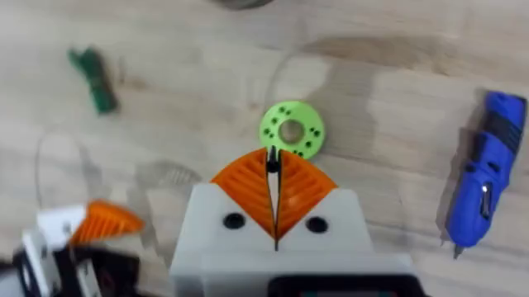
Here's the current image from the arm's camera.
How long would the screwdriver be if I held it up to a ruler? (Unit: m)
0.225 m
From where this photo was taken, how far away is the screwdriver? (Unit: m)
0.387 m
